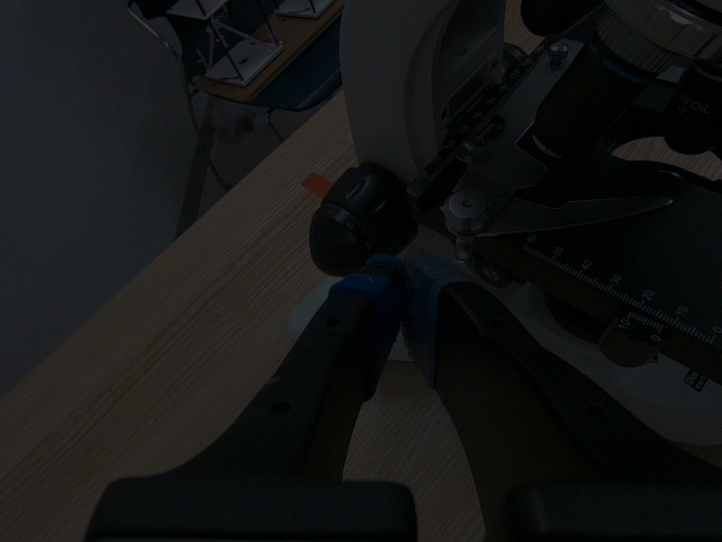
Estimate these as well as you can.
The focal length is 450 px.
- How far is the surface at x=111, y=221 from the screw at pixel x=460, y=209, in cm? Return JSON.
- {"value_cm": 127.7}
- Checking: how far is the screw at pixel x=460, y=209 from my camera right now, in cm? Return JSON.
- {"value_cm": 15.5}
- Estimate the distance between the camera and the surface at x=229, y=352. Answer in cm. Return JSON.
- {"value_cm": 37.3}
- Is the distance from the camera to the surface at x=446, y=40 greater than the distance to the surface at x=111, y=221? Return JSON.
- {"value": false}
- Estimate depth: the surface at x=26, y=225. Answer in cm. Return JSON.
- {"value_cm": 100.3}
